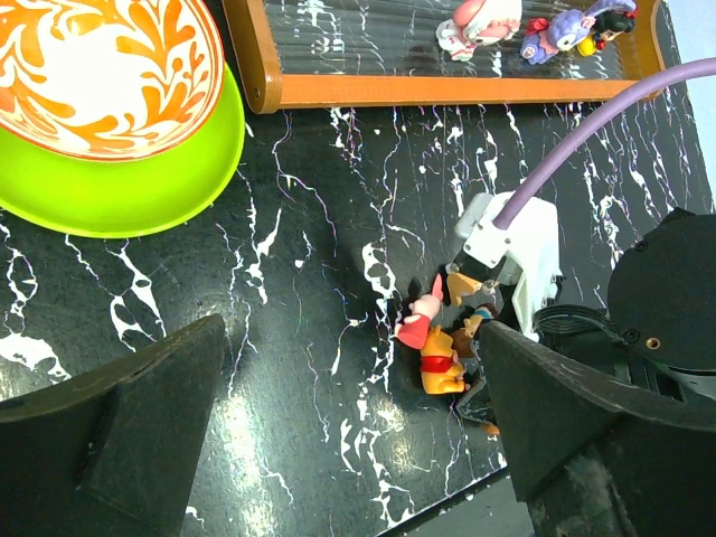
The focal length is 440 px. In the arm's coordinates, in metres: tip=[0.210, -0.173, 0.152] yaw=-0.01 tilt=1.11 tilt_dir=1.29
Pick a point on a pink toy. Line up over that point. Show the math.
Pink toy: pixel (411, 332)
Spot straight below the gripper: (244, 335)
Error right in the picture: about 0.113 m
Error up in the picture: about 0.005 m
Picture right, in the arm's axes = (cos(yaw), sin(yaw)) = (cos(-0.01), sin(-0.01)) = (1.000, -0.010)
Picture up, in the arm's axes = (-sin(yaw), cos(yaw)) = (0.010, 1.000)
Move = error right * picture right + error up * picture up = 0.113 * (1.000, -0.010) + 0.005 * (0.010, 1.000) = (0.113, 0.004) m
Target = tip + move = (0.210, -0.173) + (0.113, 0.004) = (0.323, -0.169) m
Distance to move = sqrt(0.113^2 + 0.004^2) = 0.113 m
Lined up to begin with (within 0.02 m)? 0.113 >= 0.02, so no
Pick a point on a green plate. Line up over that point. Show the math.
Green plate: pixel (85, 198)
Spot straight below the gripper: (244, 335)
Error right in the picture: about -0.093 m
Error up in the picture: about 0.071 m
Picture right, in the arm's axes = (cos(yaw), sin(yaw)) = (cos(-0.01), sin(-0.01)) = (1.000, -0.010)
Picture up, in the arm's axes = (-sin(yaw), cos(yaw)) = (0.010, 1.000)
Move = error right * picture right + error up * picture up = -0.093 * (1.000, -0.010) + 0.071 * (0.010, 1.000) = (-0.092, 0.072) m
Target = tip + move = (0.210, -0.173) + (-0.092, 0.072) = (0.118, -0.101) m
Distance to move = sqrt((-0.092)^2 + 0.072^2) = 0.117 m
Lined up to begin with (within 0.02 m)? 0.117 >= 0.02, so no
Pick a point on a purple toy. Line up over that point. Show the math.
Purple toy: pixel (548, 38)
Spot straight below the gripper: (244, 335)
Error right in the picture: about 0.239 m
Error up in the picture: about 0.267 m
Picture right, in the arm's axes = (cos(yaw), sin(yaw)) = (cos(-0.01), sin(-0.01)) = (1.000, -0.010)
Picture up, in the arm's axes = (-sin(yaw), cos(yaw)) = (0.010, 1.000)
Move = error right * picture right + error up * picture up = 0.239 * (1.000, -0.010) + 0.267 * (0.010, 1.000) = (0.242, 0.265) m
Target = tip + move = (0.210, -0.173) + (0.242, 0.265) = (0.452, 0.092) m
Distance to move = sqrt(0.242^2 + 0.265^2) = 0.359 m
Lined up to begin with (within 0.02 m)? 0.359 >= 0.02, so no
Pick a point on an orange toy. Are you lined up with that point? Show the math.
Orange toy: pixel (441, 369)
Spot straight below the gripper: (244, 335)
Error right in the picture: about 0.136 m
Error up in the picture: about -0.021 m
Picture right, in the arm's axes = (cos(yaw), sin(yaw)) = (cos(-0.01), sin(-0.01)) = (1.000, -0.010)
Picture up, in the arm's axes = (-sin(yaw), cos(yaw)) = (0.010, 1.000)
Move = error right * picture right + error up * picture up = 0.136 * (1.000, -0.010) + (-0.021) * (0.010, 1.000) = (0.136, -0.022) m
Target = tip + move = (0.210, -0.173) + (0.136, -0.022) = (0.346, -0.195) m
Distance to move = sqrt(0.136^2 + (-0.022)^2) = 0.138 m
Lined up (within 0.02 m)? 0.138 >= 0.02, so no
